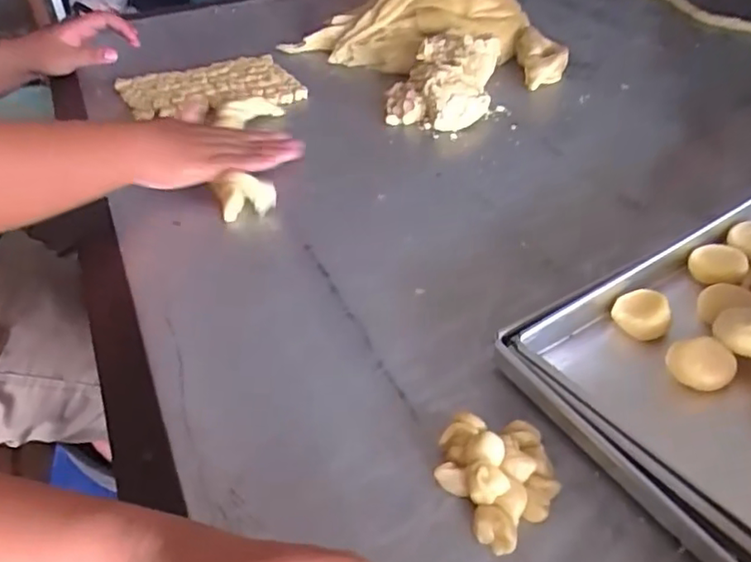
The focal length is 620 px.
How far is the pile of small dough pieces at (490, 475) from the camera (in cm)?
37.2
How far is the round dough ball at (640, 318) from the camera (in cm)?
45.3
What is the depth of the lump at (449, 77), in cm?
76.0
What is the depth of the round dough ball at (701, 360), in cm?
41.0
